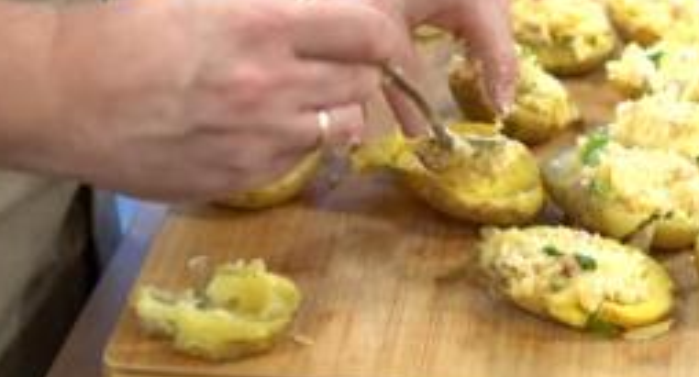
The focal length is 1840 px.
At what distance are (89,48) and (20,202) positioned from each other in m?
0.30

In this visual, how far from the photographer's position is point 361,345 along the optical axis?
106cm

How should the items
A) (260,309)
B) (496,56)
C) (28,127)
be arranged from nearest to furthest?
1. (28,127)
2. (260,309)
3. (496,56)

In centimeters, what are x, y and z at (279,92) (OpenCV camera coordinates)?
(-4, -5, 97)

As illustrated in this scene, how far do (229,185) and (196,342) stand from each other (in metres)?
0.10

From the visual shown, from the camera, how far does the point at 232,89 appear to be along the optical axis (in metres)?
0.95

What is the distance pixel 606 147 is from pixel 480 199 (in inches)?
3.7

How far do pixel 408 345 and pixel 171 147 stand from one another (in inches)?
7.8

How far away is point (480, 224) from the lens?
3.92 feet

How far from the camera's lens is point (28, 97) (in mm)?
908

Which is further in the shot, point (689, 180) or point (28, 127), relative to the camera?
point (689, 180)

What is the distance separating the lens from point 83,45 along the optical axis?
3.01ft

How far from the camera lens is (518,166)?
1209mm

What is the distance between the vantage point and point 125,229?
1392 millimetres

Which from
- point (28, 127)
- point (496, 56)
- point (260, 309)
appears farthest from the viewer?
point (496, 56)

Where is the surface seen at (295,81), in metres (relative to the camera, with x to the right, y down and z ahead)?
(-0.03, -0.06, 0.97)

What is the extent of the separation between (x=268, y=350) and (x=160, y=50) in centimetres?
21

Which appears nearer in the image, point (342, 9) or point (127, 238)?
point (342, 9)

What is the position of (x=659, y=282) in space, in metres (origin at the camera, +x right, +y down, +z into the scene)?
(0.18, 0.06, 1.09)

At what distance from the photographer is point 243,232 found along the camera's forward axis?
1.20 metres

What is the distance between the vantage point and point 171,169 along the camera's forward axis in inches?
37.8

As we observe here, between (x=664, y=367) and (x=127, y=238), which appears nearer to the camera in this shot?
(x=664, y=367)

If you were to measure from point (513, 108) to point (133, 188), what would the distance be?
1.35 ft
